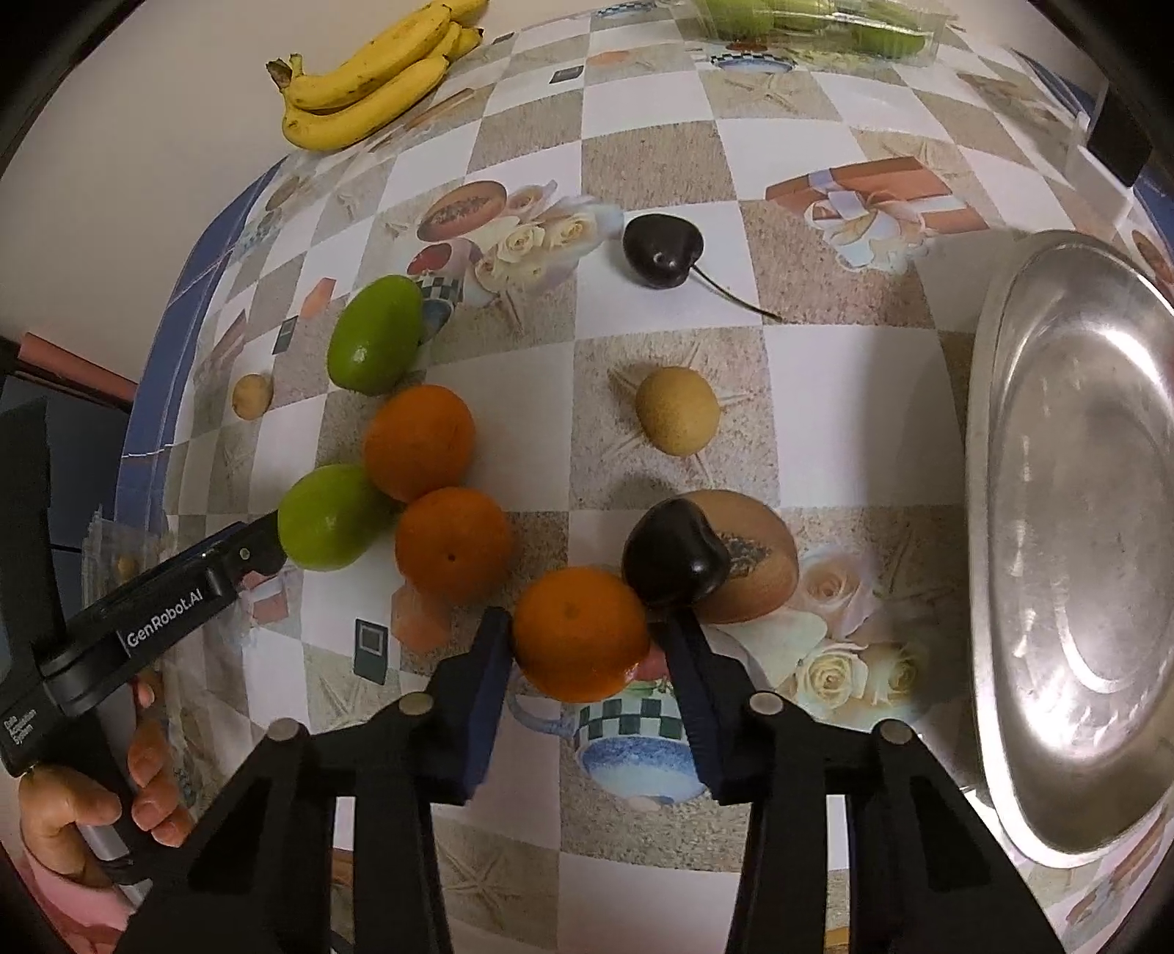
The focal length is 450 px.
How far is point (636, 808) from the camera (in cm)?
12.3
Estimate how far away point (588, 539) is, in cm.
14.4
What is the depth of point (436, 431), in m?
0.14
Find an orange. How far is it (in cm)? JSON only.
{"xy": [580, 627], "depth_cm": 10.7}
